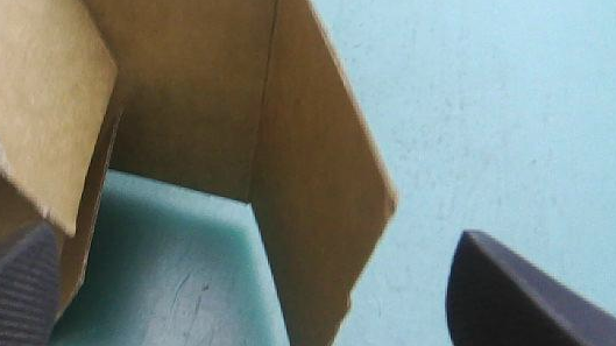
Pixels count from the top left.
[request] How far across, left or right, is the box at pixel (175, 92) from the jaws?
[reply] left by 4 centimeters
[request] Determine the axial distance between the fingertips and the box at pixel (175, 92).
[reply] roughly 16 centimeters
